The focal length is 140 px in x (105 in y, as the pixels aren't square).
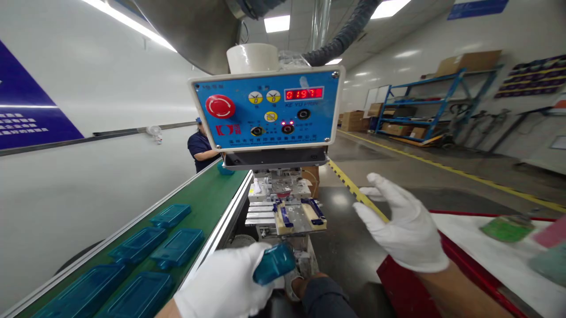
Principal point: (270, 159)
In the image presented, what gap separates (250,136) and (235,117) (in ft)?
0.149

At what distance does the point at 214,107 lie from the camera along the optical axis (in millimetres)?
183

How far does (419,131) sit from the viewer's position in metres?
4.092

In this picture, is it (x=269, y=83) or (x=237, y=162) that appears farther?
(x=237, y=162)

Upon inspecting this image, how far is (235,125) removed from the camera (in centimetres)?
22.1

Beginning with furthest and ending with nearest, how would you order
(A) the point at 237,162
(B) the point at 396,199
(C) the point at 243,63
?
(A) the point at 237,162
(C) the point at 243,63
(B) the point at 396,199

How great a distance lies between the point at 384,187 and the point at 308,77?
218mm

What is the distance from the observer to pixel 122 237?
20.02 inches

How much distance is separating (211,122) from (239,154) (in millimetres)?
112

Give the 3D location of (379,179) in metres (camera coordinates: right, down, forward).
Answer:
(0.149, 0.036, 0.188)

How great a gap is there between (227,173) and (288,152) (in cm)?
81.7

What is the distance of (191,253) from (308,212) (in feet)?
1.321

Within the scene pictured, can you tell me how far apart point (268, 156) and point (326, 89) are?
0.611 feet

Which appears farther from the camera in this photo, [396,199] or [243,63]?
[243,63]

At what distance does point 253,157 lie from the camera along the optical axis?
12.19 inches

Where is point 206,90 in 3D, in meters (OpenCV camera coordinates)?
(-0.090, -0.128, 0.191)

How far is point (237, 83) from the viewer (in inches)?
7.33

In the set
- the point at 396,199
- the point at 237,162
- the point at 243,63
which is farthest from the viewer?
the point at 237,162

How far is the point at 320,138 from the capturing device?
232 millimetres

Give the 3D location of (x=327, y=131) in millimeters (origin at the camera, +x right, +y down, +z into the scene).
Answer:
(94, -62, 225)

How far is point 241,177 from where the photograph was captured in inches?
38.91

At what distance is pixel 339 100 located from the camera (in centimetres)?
19.9
